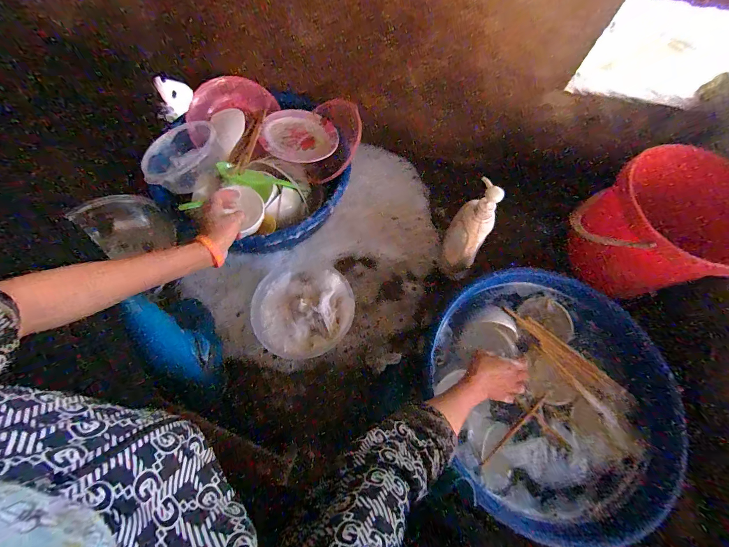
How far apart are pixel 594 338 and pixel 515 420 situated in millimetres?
233

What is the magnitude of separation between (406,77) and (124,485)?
0.872 m

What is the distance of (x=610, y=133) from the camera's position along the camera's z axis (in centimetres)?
69.4

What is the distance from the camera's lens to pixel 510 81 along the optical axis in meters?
0.720

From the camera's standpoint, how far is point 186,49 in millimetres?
690

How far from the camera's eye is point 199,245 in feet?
1.534

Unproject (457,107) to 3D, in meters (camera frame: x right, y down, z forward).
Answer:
(0.235, -0.420, 0.793)

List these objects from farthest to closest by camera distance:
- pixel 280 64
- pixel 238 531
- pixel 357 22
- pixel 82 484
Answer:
pixel 280 64 → pixel 357 22 → pixel 238 531 → pixel 82 484

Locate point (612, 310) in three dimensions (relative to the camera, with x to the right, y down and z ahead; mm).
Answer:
(492, 74, 620)

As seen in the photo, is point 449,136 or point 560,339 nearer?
point 560,339

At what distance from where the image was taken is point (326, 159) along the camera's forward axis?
726mm

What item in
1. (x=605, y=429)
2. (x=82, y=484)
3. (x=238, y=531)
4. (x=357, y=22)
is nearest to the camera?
(x=82, y=484)

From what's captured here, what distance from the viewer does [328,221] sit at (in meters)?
0.818

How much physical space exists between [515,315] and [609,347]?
0.181 metres

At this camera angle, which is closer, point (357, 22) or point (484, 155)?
point (357, 22)

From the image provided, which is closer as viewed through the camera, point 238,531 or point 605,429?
point 238,531

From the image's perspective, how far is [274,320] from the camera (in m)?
0.658

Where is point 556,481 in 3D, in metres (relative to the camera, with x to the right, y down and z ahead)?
(0.326, 0.354, 0.533)

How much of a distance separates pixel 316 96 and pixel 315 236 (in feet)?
1.209

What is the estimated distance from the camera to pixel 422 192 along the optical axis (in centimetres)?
86.2

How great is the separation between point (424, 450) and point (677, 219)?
705mm

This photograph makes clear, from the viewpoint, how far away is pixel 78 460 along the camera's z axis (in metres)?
0.184

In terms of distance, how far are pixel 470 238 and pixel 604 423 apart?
1.356ft
